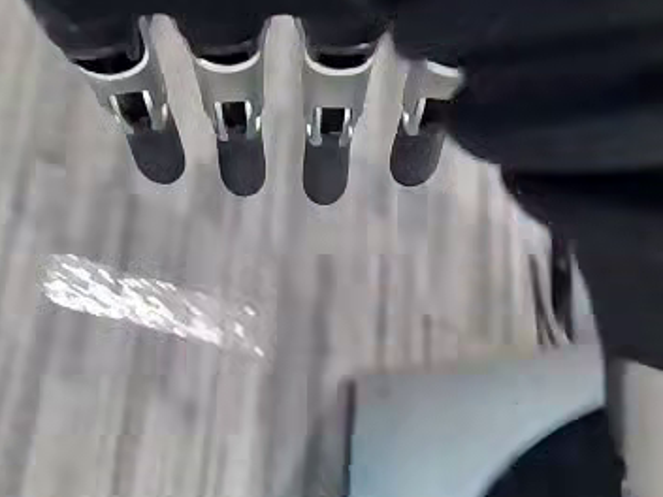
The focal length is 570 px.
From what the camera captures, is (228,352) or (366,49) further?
(228,352)

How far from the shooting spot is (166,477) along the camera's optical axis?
1.897 feet

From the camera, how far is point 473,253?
1.05 m

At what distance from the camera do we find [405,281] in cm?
91.0

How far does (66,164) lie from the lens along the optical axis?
595 mm

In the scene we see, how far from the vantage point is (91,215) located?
59.8cm

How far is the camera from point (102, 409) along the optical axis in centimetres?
55.2

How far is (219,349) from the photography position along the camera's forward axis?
2.175ft

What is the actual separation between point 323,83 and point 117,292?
1.711ft

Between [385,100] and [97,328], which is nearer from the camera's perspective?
[97,328]

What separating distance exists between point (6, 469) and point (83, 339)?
13.9 centimetres

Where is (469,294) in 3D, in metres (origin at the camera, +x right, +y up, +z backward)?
(0.242, -0.083, -1.013)

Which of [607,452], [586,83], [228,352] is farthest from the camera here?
[228,352]

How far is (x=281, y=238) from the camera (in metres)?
0.77

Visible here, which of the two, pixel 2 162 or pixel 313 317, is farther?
pixel 313 317

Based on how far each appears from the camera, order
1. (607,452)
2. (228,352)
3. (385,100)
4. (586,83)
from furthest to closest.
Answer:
(385,100), (228,352), (607,452), (586,83)

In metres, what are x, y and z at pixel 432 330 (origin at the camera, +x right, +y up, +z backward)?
(0.162, -0.135, -0.925)

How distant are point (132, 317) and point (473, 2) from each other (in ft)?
1.86

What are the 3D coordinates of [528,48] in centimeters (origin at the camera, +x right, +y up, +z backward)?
(3.4, 3.4, -10.5)

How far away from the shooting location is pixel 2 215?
538 millimetres

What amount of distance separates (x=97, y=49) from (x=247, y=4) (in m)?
0.03

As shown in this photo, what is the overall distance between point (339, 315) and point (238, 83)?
2.265ft

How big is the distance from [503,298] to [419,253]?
0.23 m
